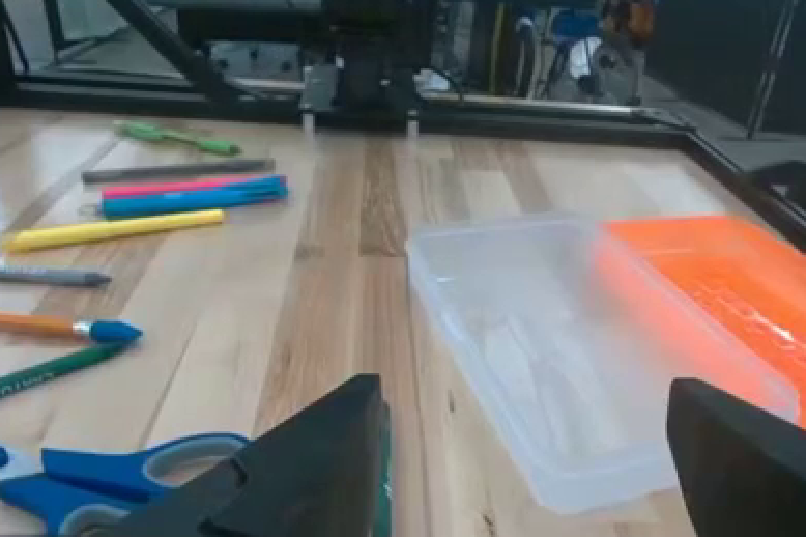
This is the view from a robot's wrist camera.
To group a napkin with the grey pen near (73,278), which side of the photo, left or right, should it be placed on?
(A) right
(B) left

B

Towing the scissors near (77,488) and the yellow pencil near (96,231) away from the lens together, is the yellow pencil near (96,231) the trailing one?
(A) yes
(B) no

B

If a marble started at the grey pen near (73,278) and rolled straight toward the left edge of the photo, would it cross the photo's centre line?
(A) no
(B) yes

A

